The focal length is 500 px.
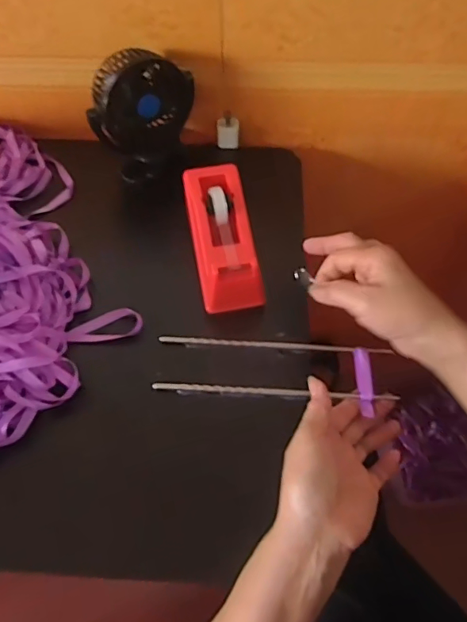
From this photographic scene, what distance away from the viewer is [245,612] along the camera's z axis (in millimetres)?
366

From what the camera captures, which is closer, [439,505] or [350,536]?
[350,536]

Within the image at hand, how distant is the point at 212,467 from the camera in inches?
20.02

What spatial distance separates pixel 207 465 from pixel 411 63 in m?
0.506

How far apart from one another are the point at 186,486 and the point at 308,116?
1.550 ft

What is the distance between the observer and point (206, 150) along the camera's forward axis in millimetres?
671

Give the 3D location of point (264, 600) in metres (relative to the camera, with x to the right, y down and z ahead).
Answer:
(0.021, 0.197, 0.363)

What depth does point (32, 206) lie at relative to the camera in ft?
1.967

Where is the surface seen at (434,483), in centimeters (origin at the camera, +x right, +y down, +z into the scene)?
(43.6, 37.1, 112.6)

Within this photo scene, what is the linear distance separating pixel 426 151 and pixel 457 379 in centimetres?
42.2

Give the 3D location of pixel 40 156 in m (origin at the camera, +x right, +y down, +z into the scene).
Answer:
(-0.245, -0.198, 0.629)

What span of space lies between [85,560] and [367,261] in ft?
1.191

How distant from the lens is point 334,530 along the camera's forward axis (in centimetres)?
36.9

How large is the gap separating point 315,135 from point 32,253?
40.0cm

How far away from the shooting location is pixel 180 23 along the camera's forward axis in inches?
21.36

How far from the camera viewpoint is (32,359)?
1.484 ft

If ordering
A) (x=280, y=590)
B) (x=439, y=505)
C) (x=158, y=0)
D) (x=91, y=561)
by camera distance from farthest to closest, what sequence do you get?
(x=439, y=505) → (x=158, y=0) → (x=91, y=561) → (x=280, y=590)

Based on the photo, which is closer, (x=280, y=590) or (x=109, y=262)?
(x=280, y=590)

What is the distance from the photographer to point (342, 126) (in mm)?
672

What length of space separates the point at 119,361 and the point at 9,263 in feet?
0.486

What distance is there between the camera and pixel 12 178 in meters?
0.611

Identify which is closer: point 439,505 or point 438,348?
point 438,348

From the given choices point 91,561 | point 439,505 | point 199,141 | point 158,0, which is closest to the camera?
point 91,561
